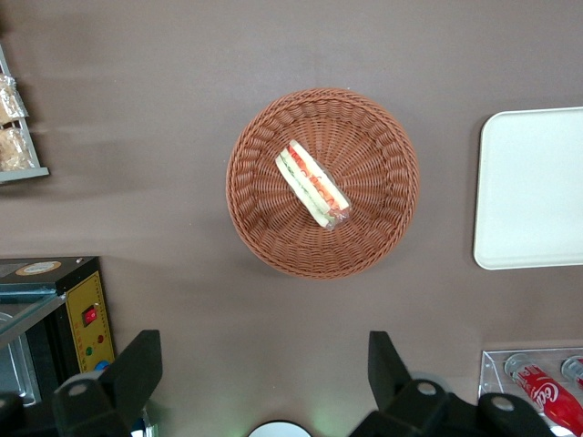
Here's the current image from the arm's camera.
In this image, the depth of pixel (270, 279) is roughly 63.3 cm.
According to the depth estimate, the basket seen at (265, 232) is 58.9 cm from the camera.
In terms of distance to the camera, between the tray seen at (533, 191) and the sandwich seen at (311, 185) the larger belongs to the tray.
